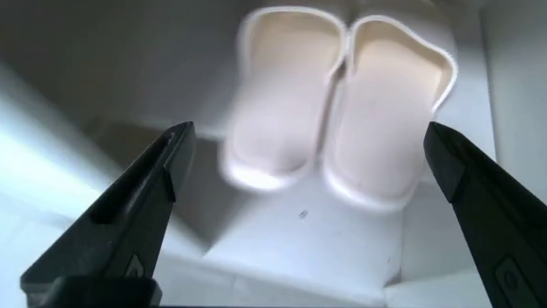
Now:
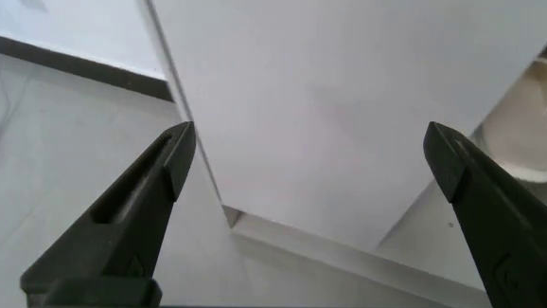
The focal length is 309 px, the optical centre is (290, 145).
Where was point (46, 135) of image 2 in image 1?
out of view
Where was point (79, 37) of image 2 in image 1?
out of view
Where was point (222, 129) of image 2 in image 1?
out of view
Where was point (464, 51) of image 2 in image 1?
out of view
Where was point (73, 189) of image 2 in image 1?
out of view
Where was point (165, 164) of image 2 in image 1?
on the gripper
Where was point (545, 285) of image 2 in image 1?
on the gripper
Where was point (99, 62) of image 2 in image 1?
out of view
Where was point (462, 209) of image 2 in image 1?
on the gripper
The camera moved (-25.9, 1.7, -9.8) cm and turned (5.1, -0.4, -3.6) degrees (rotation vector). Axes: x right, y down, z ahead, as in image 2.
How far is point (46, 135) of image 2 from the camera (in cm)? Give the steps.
Match in image 1: out of view, so can't triangulate
Estimated depth ≈ 78.0 cm
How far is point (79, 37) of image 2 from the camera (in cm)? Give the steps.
Match in image 1: out of view, so can't triangulate
Estimated depth ≈ 75.9 cm
